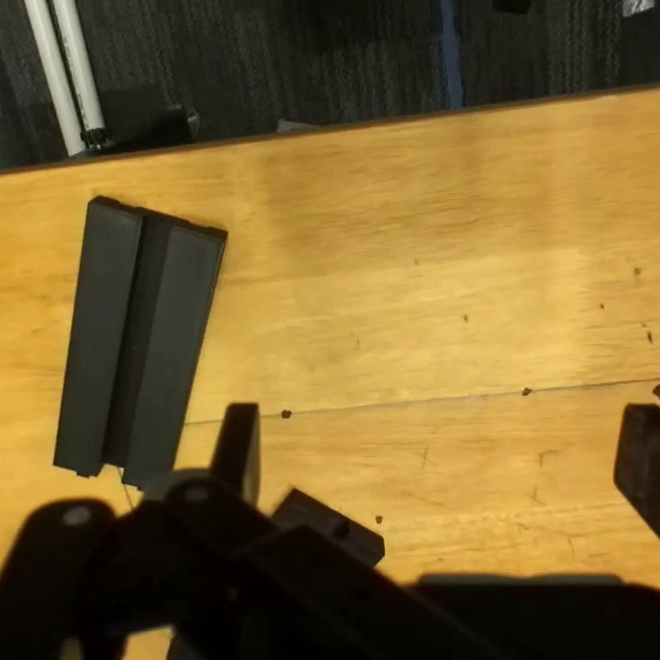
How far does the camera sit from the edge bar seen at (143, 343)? 33.6cm, roughly.
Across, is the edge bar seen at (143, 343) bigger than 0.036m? yep
